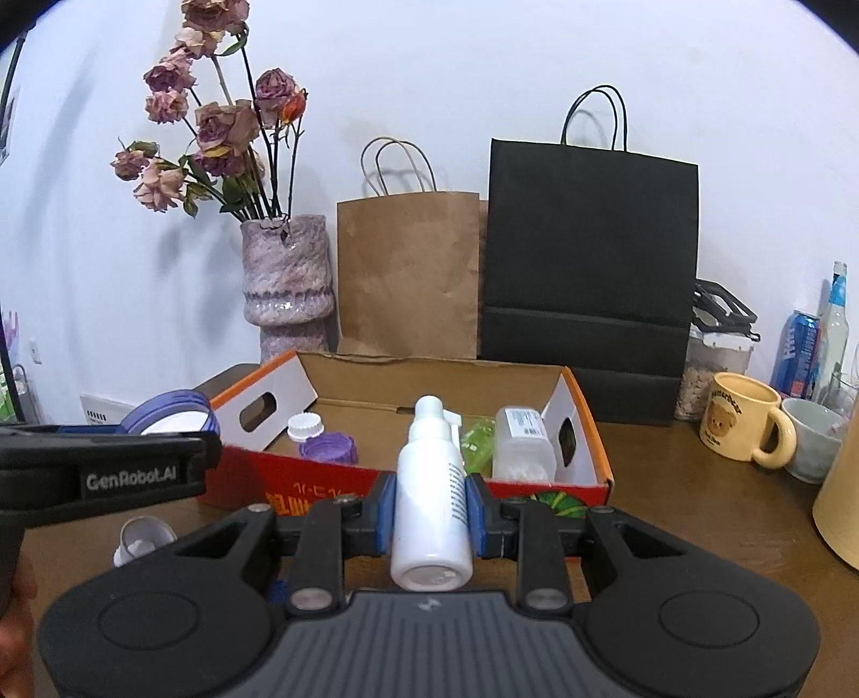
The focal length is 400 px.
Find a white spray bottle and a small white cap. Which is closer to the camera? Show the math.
White spray bottle: at (432, 494), depth ≈ 12.4 cm
Small white cap: at (303, 427), depth ≈ 40.2 cm
Comparison: 12.4 < 40.2
Answer: white spray bottle
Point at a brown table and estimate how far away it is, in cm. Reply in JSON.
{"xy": [697, 500], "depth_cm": 30.0}
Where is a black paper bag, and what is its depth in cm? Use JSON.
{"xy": [591, 257], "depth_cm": 40.2}
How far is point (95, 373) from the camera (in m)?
0.829
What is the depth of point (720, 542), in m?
0.245
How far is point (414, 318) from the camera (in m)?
0.508
